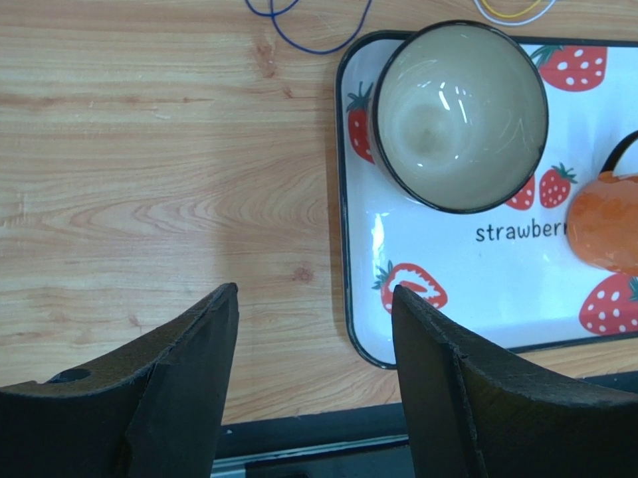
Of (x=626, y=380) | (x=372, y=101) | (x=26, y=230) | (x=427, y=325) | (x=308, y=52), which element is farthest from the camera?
(x=626, y=380)

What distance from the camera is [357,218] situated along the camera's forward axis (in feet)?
1.131

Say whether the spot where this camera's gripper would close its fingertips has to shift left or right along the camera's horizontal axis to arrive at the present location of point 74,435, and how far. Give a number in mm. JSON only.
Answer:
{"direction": "left", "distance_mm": 27}

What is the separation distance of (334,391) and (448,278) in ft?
0.443

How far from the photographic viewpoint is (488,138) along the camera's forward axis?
33.1cm

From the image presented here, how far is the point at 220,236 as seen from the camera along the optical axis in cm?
32.9

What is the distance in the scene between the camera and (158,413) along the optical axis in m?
0.074

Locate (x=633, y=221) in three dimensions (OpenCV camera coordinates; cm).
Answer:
(23.6, -1.3, 32.2)

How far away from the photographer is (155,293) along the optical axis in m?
0.321

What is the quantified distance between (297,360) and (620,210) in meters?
0.280

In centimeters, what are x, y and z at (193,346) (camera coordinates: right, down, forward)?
(-2.8, 2.4, 9.4)

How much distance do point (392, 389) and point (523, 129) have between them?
0.757 ft

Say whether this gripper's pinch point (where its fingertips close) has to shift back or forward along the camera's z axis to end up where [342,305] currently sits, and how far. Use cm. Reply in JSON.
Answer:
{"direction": "forward", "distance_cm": 20.3}

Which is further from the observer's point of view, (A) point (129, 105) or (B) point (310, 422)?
(B) point (310, 422)

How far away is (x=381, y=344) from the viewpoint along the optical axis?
1.159 feet

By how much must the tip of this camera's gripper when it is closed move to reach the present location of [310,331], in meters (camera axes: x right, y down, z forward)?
(-0.006, 0.054, 0.199)

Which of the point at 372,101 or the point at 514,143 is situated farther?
the point at 514,143

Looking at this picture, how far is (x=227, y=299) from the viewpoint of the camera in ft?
0.423

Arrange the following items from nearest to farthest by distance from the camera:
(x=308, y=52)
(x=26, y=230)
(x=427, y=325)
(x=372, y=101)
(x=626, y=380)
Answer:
(x=427, y=325) < (x=372, y=101) < (x=26, y=230) < (x=308, y=52) < (x=626, y=380)

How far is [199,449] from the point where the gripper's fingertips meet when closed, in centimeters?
6.3

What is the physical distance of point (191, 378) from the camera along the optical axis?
0.303 ft

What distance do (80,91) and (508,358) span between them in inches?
12.85

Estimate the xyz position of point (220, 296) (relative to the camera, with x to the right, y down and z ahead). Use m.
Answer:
(-0.029, 0.017, 0.128)

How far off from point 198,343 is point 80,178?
262 mm

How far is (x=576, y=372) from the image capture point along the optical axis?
405 mm

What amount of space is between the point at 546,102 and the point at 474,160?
0.062m

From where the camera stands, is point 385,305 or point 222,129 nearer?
point 222,129
